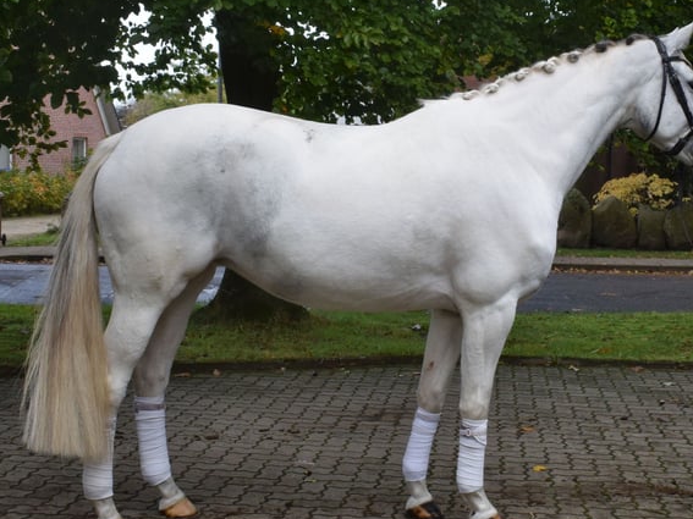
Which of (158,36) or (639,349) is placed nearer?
(158,36)

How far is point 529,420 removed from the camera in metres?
7.82

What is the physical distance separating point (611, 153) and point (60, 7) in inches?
1047

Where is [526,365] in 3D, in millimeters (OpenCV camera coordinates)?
(1825, 1080, 10281)

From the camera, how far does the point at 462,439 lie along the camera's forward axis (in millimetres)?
5165

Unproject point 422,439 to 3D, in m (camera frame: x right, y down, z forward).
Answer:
(0.40, 0.95, 5.37)

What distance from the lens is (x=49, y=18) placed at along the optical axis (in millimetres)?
9813

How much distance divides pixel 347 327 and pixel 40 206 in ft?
87.9

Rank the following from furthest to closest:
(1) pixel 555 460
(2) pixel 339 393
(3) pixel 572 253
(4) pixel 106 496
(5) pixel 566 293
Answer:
(3) pixel 572 253, (5) pixel 566 293, (2) pixel 339 393, (1) pixel 555 460, (4) pixel 106 496

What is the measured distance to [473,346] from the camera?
5054 mm

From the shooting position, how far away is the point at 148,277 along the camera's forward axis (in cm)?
494

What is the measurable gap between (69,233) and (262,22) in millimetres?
4086

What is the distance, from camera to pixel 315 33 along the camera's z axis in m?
9.19

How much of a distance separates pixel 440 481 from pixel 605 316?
307 inches

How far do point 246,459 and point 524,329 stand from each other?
643cm

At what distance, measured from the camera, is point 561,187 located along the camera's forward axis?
5.29 metres

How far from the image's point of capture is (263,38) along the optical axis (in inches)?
364

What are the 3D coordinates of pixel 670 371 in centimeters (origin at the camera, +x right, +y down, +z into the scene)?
(324, 112, 1011)

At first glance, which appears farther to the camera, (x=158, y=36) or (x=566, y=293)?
(x=566, y=293)

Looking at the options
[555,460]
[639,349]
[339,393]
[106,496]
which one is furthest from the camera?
[639,349]

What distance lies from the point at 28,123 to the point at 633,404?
267 inches

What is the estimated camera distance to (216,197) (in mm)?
4990
